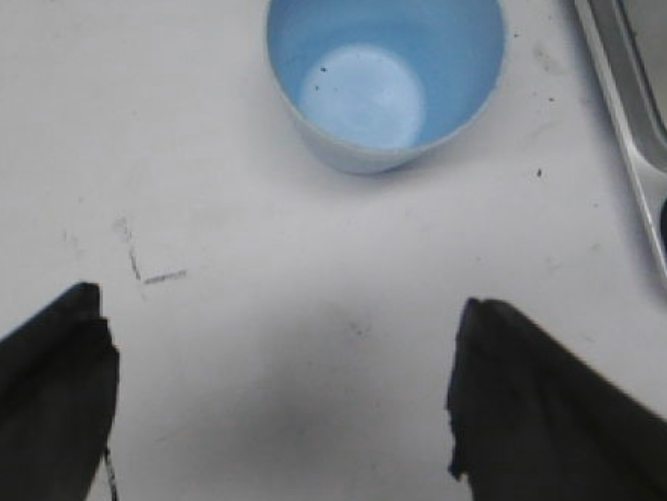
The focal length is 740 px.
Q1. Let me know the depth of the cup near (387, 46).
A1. about 30.4 cm

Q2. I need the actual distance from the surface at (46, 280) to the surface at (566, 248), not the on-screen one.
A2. about 20.7 cm

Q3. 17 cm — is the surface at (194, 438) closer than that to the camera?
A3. no

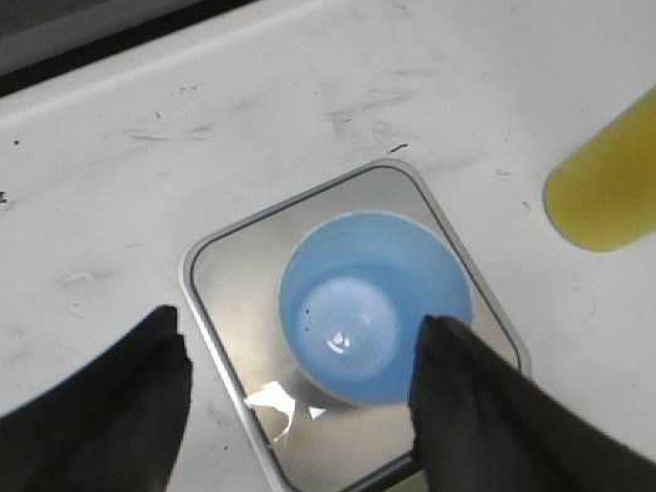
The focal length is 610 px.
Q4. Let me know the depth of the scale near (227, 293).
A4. about 30.8 cm

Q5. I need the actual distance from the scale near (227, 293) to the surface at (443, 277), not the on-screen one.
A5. about 11.7 cm

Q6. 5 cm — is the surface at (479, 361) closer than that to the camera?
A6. no

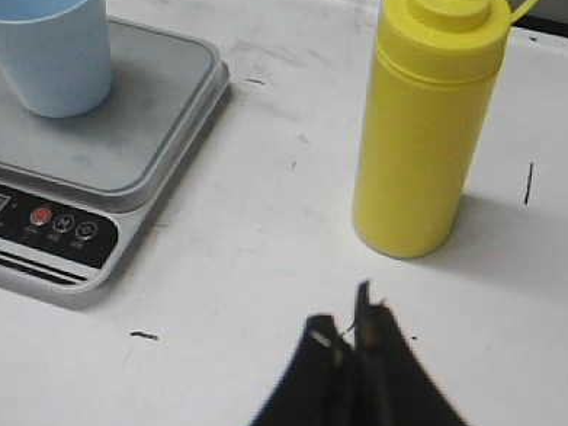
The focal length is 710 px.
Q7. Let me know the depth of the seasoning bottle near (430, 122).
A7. about 33.7 cm

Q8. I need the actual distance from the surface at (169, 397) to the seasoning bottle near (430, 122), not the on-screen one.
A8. about 19.3 cm

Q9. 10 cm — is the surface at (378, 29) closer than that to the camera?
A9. no

